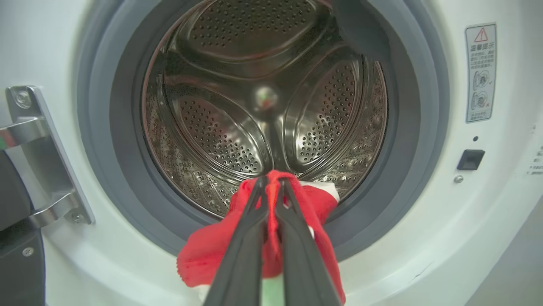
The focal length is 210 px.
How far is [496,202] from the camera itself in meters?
0.209

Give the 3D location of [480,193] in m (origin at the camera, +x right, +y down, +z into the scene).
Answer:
(0.226, 0.033, 0.213)

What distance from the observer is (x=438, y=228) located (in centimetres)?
24.0

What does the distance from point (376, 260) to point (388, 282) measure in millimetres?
42

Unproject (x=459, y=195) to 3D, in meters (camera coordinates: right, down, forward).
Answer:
(0.209, 0.036, 0.221)

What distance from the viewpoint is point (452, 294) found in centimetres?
26.1

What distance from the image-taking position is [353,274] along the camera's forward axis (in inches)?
11.41

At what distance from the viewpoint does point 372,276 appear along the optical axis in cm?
28.5

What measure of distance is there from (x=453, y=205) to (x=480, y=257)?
7.9cm

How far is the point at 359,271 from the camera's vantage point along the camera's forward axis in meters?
0.285

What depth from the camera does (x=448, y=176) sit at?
0.712 feet

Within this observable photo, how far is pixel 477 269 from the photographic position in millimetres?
238

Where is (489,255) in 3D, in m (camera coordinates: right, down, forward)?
(0.259, 0.110, 0.229)

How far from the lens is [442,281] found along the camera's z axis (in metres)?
0.256
